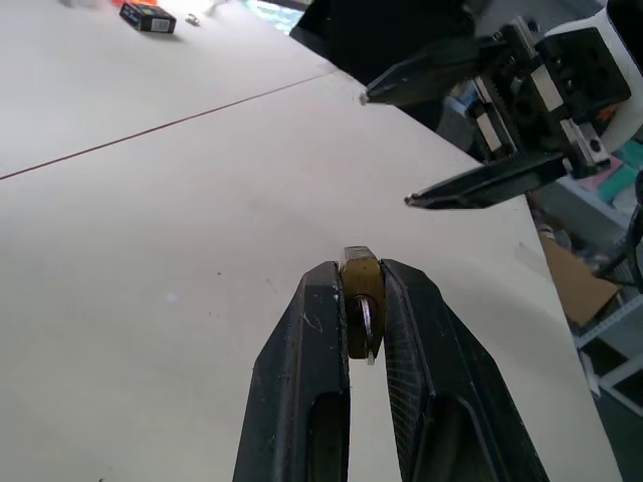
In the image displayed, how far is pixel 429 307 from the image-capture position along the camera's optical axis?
7.3 cm

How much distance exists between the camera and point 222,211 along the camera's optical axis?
9.61 inches

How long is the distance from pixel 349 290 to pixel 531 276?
0.39m

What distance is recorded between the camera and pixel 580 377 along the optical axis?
1.012ft

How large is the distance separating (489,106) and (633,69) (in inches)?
2.23

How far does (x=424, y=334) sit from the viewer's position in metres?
0.07

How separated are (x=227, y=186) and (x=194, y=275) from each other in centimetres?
8.4

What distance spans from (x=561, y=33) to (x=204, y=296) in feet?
0.67

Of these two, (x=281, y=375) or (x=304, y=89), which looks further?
(x=304, y=89)

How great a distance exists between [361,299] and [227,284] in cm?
13.3

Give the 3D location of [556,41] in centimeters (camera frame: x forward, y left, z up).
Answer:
(17.1, -10.3, 8.8)

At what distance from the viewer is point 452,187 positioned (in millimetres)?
166

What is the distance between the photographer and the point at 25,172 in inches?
7.68

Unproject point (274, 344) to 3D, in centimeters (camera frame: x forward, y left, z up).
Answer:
(7.1, 0.8, -1.8)

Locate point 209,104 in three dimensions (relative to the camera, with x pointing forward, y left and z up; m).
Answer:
(0.338, 0.096, 0.118)

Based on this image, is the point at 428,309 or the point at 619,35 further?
the point at 619,35

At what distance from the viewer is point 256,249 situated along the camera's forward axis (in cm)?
23.6

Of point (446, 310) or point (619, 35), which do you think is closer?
point (446, 310)

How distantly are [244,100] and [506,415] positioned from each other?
37.4cm

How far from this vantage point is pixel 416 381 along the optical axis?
0.06m

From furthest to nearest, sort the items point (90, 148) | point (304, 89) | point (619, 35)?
1. point (304, 89)
2. point (90, 148)
3. point (619, 35)

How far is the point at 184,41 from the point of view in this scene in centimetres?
41.2

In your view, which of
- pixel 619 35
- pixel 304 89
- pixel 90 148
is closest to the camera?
pixel 619 35
